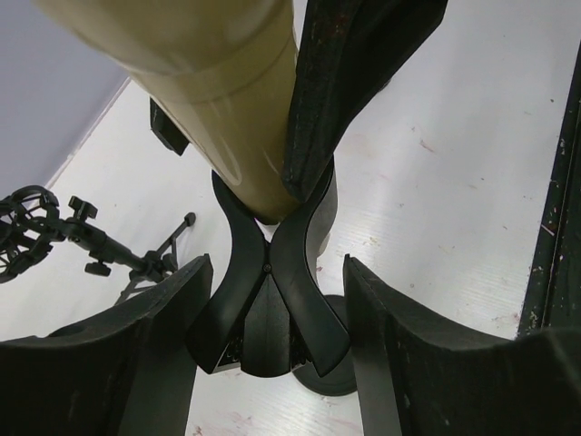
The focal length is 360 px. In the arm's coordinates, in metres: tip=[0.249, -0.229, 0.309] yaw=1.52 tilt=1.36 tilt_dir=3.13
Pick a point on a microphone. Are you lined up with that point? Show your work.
Microphone: at (210, 91)
Where the gripper would land, going straight down: (277, 267)
Gap right in the image ≈ 0.009 m, ignoring height (the point only appears left of the landing spot because of the viewpoint)
Gap up in the image ≈ 0.001 m
Image right, in the arm's axes = (cos(yaw), sin(yaw)) = (cos(1.52), sin(1.52)) = (0.051, 0.999)
Image up, in the arm's axes = (-sin(yaw), cos(yaw)) = (-0.999, 0.051)
Move = gap right · image right + gap up · image up = 0.009 · (0.051, 0.999) + 0.001 · (-0.999, 0.051) = (-0.001, 0.009) m
Goal = tip + move = (0.249, -0.229) + (-0.001, 0.009) = (0.248, -0.220) m
Distance to move = √((-0.001)² + 0.009²) = 0.009 m
Lined up (within 0.02 m)? 0.009 < 0.02, so yes
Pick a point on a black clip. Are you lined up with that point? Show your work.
Black clip: at (264, 318)
Where the gripper would land, going straight down: (277, 267)
Gap right in the image ≈ 0.004 m
Gap up in the image ≈ -0.028 m
Image right, in the arm's axes = (cos(yaw), sin(yaw)) = (cos(1.52), sin(1.52)) = (0.051, 0.999)
Image up, in the arm's axes = (-sin(yaw), cos(yaw)) = (-0.999, 0.051)
Move = gap right · image right + gap up · image up = 0.004 · (0.051, 0.999) + (-0.028) · (-0.999, 0.051) = (0.028, 0.003) m
Goal = tip + move = (0.249, -0.229) + (0.028, 0.003) = (0.277, -0.226) m
Distance to move = √(0.028² + 0.003²) = 0.028 m
Lined up (within 0.02 m)? 0.028 ≥ 0.02, so no
